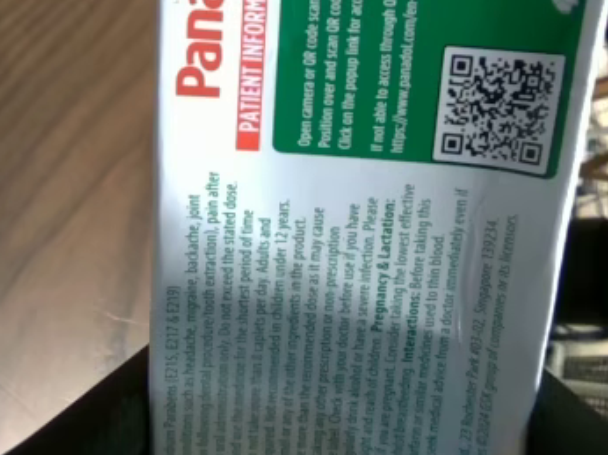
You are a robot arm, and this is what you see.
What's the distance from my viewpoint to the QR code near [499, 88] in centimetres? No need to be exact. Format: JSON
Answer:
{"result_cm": 6}
